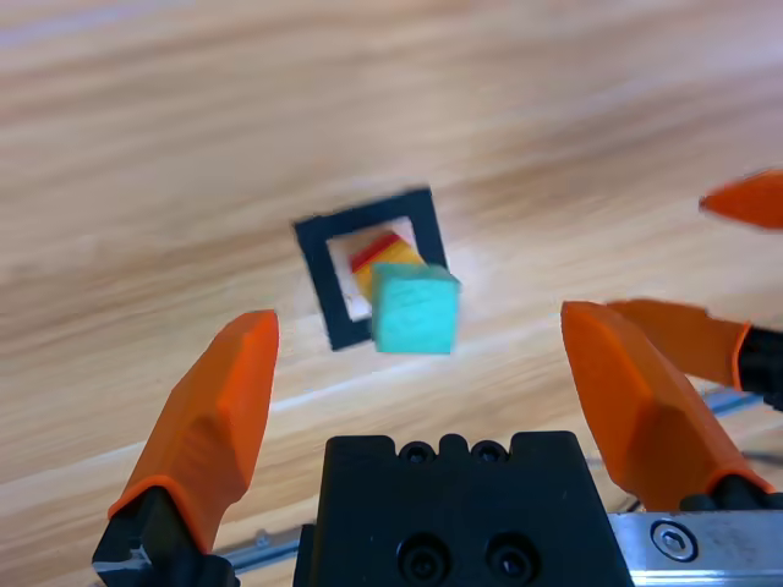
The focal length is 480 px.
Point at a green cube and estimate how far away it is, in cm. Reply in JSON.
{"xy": [414, 296], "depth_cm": 24.3}
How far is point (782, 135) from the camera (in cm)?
37.9
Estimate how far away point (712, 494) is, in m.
0.082
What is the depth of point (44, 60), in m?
0.297
